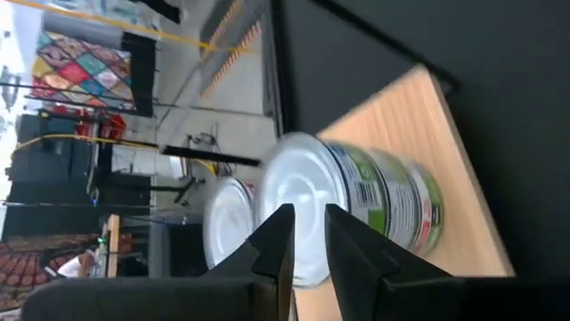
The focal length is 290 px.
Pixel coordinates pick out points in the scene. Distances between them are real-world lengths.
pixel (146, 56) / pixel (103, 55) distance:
0.67 m.
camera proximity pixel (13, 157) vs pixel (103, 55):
Pixel (13, 157).
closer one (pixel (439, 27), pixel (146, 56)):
Pixel (439, 27).
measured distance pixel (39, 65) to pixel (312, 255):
5.86 m.
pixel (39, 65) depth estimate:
4.35 m.
